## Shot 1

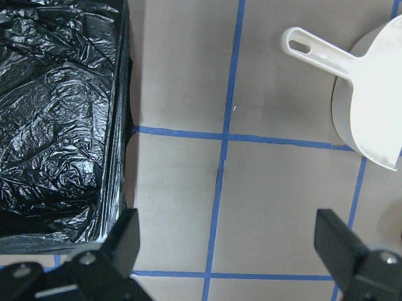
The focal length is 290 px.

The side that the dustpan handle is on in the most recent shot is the right.
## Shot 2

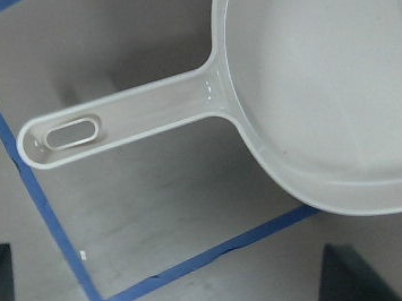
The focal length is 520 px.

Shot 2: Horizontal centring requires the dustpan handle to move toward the right.
